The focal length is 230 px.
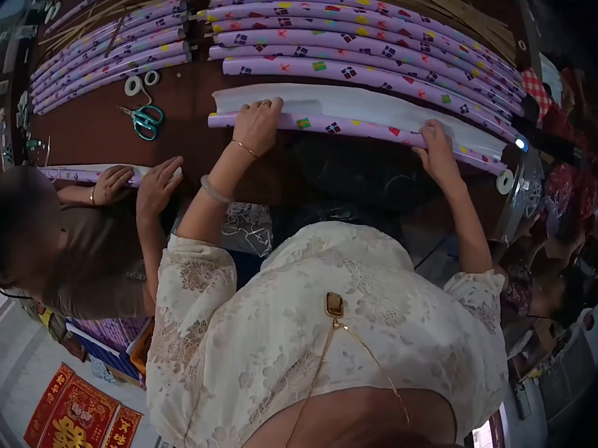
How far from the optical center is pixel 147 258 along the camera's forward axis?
0.414 m

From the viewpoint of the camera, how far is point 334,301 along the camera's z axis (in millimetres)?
212

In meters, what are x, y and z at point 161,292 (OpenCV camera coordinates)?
(-0.176, 0.090, 0.248)

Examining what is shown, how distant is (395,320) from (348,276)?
0.228 feet

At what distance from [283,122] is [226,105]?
127 mm

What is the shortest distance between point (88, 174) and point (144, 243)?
0.355 m

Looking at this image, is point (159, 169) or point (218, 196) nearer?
point (218, 196)

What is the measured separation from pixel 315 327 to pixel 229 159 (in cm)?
27.0

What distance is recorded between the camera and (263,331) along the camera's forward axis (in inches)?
7.15

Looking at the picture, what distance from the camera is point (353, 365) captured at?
160 millimetres

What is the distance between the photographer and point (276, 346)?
0.554ft

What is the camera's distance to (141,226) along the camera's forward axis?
400mm

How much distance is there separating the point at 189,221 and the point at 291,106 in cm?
27.3

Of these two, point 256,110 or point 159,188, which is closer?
point 256,110

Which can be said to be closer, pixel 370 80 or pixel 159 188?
pixel 370 80

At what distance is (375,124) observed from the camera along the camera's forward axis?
38.4cm

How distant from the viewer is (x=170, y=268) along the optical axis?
10.81 inches

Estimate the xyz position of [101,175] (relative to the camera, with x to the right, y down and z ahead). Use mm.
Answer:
(-515, -136, 429)

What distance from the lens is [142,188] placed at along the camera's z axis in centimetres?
38.7

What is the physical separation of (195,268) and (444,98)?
1.794 feet

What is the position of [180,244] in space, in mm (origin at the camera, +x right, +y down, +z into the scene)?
(-177, 30, 309)
